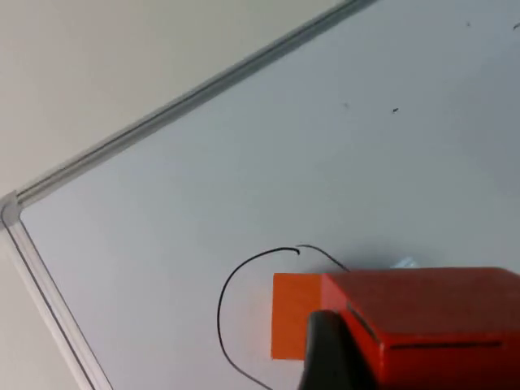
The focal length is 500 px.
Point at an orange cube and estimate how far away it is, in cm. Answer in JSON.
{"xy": [292, 318], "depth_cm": 28.2}
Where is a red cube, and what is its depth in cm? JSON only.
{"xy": [431, 321], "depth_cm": 10.2}
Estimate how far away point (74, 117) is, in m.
0.412
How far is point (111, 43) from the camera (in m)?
0.443
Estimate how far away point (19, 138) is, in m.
0.406
